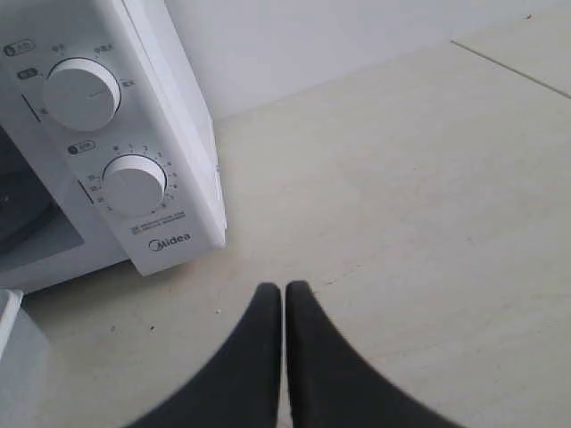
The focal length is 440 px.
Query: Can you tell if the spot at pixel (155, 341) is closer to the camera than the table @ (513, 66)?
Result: yes
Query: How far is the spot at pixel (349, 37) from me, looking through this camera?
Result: approximately 648 mm
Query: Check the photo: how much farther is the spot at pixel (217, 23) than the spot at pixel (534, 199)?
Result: approximately 229 mm
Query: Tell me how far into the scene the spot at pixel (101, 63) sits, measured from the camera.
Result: approximately 289 mm
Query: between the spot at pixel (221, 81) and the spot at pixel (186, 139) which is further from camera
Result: the spot at pixel (221, 81)
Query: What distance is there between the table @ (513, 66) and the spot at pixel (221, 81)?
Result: approximately 391 mm
